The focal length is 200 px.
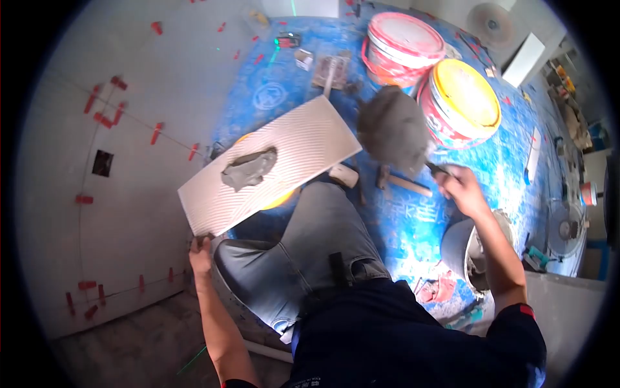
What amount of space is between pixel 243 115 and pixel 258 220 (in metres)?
0.503

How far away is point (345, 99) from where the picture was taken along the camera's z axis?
0.727 meters

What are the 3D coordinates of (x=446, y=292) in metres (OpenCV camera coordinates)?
(0.582, 0.420, 0.685)

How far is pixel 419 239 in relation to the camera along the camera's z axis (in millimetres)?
747

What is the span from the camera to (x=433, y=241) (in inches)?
29.31

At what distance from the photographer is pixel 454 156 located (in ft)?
2.535

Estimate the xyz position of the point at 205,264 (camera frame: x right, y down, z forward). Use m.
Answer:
(-0.298, 0.174, 0.447)

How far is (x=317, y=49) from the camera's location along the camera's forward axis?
85.7 cm

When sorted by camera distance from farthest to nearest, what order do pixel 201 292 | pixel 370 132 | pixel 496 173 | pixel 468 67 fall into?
pixel 496 173 → pixel 468 67 → pixel 201 292 → pixel 370 132

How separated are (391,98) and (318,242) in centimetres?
39.3

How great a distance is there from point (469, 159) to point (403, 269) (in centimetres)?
64.1

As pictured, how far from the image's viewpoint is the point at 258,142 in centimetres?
56.5

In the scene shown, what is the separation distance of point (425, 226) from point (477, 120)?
19.01 inches

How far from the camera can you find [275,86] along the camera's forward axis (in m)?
0.852

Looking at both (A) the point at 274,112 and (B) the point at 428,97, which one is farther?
(A) the point at 274,112

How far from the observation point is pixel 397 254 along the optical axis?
2.439ft

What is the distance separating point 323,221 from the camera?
1.823 feet

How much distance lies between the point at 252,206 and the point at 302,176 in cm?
16.4

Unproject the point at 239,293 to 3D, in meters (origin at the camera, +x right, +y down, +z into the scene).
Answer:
(-0.222, 0.269, 0.491)

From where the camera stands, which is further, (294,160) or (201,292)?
(294,160)

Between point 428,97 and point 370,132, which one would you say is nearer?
point 370,132

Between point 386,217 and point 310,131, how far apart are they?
452 millimetres

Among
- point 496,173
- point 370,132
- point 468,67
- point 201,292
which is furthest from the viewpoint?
point 496,173
